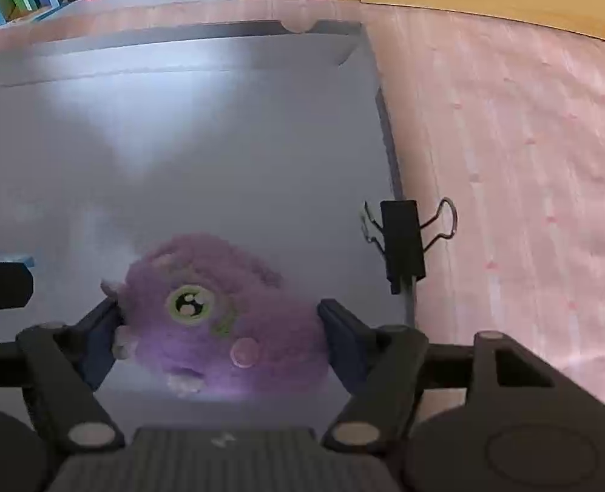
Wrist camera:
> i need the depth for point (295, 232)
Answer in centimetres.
20.3 centimetres.
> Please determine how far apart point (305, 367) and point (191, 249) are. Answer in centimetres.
5.1 centimetres.
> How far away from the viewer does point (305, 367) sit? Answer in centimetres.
12.3 centimetres.
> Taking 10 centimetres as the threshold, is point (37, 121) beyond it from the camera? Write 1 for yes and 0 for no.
1
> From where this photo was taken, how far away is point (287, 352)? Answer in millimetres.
123 millimetres.
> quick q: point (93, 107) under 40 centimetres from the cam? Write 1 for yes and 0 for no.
1
